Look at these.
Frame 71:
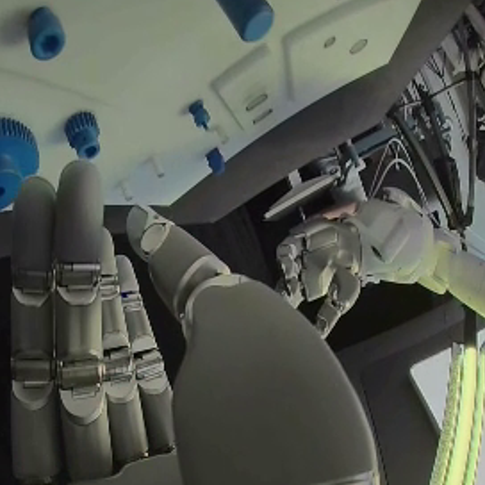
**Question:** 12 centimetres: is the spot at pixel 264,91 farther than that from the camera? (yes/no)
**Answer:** Yes

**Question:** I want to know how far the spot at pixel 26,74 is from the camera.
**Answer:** Seen from the camera, the spot at pixel 26,74 lies at a depth of 7.8 centimetres.

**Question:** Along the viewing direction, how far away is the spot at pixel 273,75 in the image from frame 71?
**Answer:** The photo places the spot at pixel 273,75 in the image from frame 71 at a depth of 21.2 centimetres.

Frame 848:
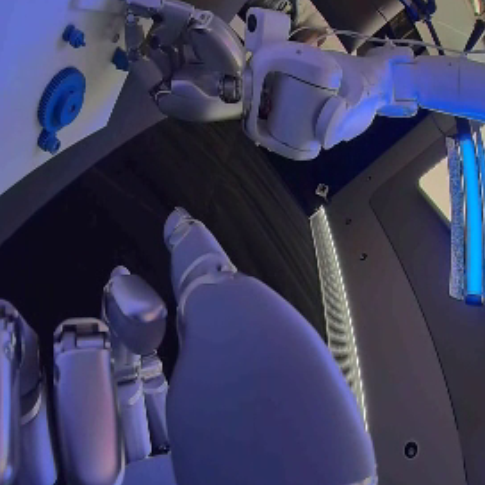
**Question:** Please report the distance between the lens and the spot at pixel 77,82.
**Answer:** The distance between the lens and the spot at pixel 77,82 is 19.6 centimetres.

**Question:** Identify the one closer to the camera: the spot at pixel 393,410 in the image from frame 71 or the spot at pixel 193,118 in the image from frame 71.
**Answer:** Of the spot at pixel 393,410 in the image from frame 71 and the spot at pixel 193,118 in the image from frame 71, the camera is closer to the spot at pixel 193,118 in the image from frame 71.

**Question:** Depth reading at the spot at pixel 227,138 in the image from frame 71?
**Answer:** The spot at pixel 227,138 in the image from frame 71 has a depth from the camera of 26.0 centimetres.

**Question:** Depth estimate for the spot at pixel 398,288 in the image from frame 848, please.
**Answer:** In camera coordinates, the spot at pixel 398,288 in the image from frame 848 has a depth of 167.7 centimetres.

